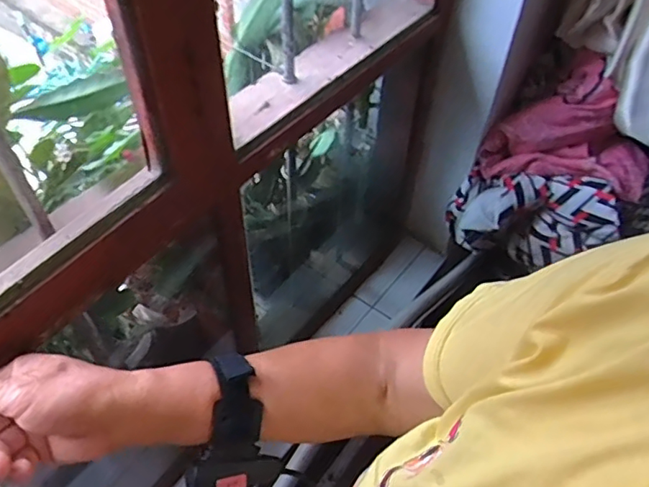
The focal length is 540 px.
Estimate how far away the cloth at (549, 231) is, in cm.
90.5
